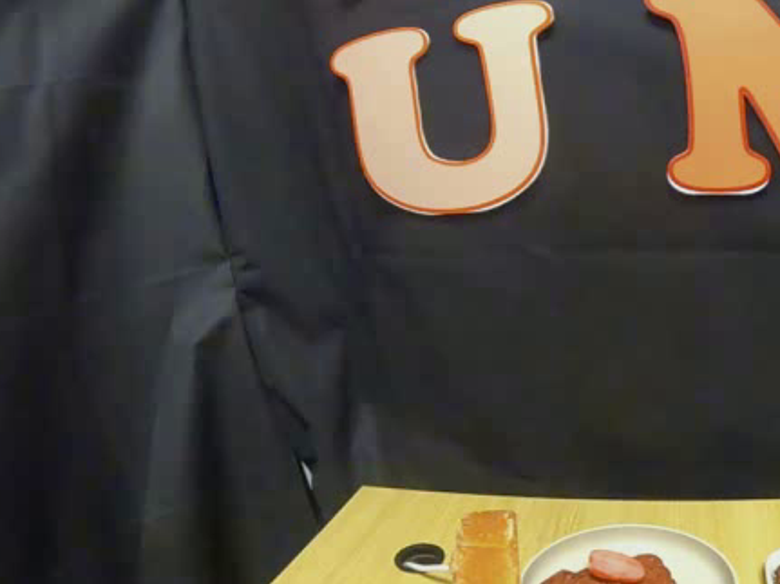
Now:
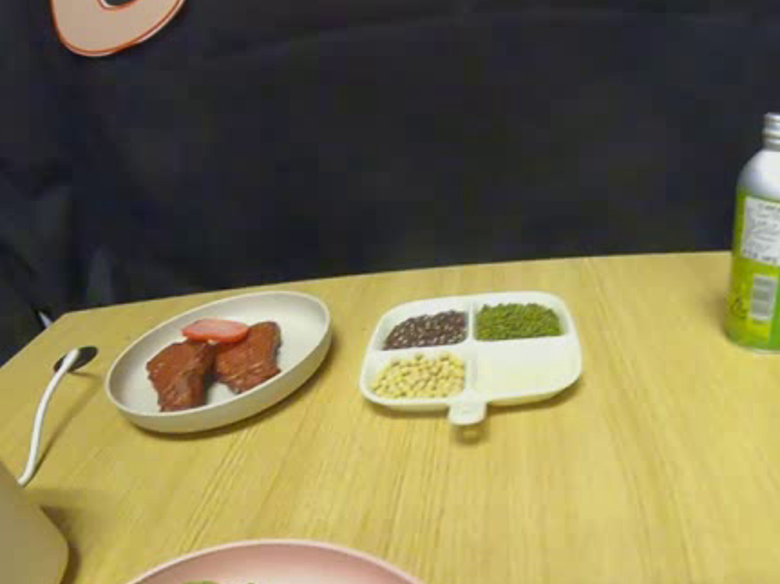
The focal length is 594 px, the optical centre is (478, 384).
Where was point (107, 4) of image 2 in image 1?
[434, 154]
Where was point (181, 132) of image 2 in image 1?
[512, 319]
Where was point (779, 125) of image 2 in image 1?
out of view
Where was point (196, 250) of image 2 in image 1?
[503, 436]
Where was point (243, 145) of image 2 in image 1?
[582, 346]
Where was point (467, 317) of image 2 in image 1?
out of view
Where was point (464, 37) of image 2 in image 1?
out of view
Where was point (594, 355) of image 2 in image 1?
out of view
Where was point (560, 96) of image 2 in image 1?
out of view
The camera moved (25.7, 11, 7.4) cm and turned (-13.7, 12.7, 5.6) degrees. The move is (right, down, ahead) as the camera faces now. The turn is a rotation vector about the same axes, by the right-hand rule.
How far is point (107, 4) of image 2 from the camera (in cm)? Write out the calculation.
In image 1: (434, 154)
Lens distortion: too large to triangulate
Depth: about 52.5 cm
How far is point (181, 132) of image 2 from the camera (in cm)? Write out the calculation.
In image 1: (512, 319)
Lens distortion: too large to triangulate
Depth: about 66.2 cm
